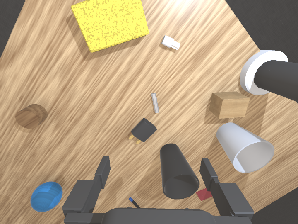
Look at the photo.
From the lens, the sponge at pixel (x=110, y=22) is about 0.22 metres away.
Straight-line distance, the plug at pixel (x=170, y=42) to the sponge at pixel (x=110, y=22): 0.11 metres.
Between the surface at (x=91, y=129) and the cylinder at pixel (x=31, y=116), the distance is 0.11 metres.
